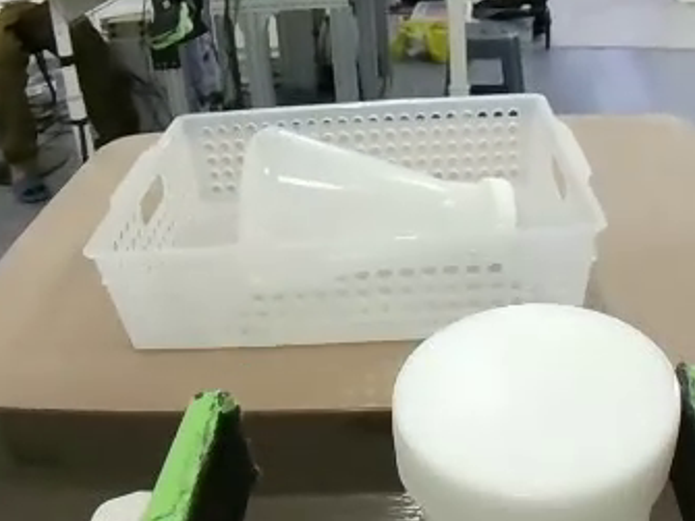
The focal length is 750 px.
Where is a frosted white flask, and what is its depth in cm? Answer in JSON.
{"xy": [306, 189], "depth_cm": 42.6}
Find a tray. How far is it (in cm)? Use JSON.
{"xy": [15, 476], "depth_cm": 32.6}
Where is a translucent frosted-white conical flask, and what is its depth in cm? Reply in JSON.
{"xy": [536, 414], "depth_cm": 11.5}
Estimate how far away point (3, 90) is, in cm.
226.8
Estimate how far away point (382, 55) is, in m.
2.84
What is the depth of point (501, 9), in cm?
368.2
